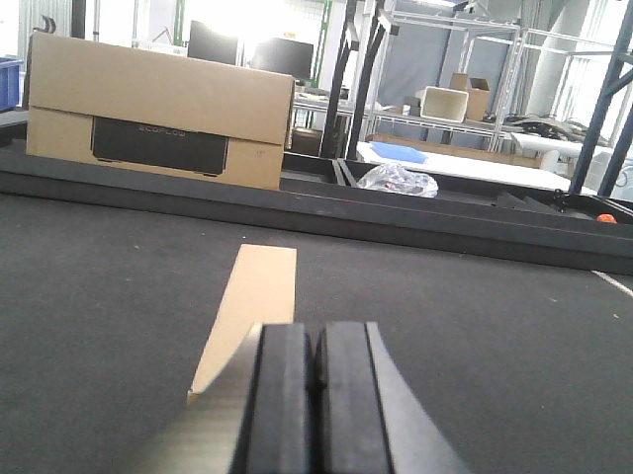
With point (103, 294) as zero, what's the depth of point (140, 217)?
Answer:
Around 28.4 cm
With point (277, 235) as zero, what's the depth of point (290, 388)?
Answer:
Around -84.7 cm
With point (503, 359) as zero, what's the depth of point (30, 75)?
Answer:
Around 25.8 cm
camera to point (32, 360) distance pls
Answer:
Around 48.8 cm
